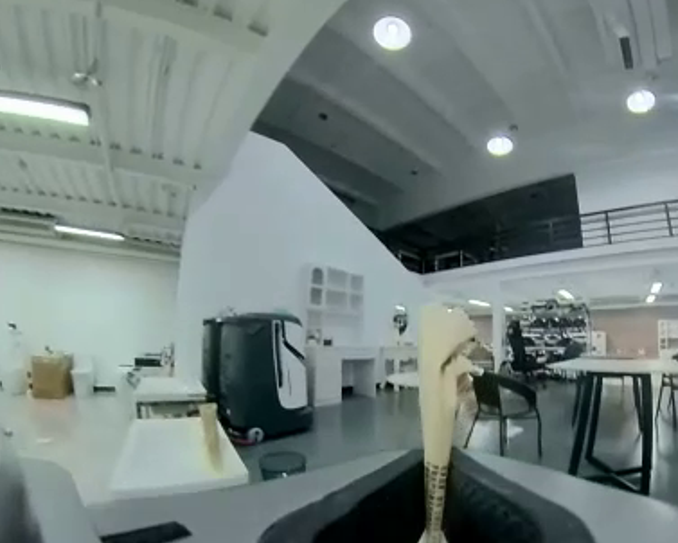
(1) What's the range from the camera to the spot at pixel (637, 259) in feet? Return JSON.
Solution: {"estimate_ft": 11}
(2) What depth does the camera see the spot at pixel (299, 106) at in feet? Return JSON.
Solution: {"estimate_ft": 21}
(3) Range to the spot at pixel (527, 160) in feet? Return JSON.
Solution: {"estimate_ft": 18}
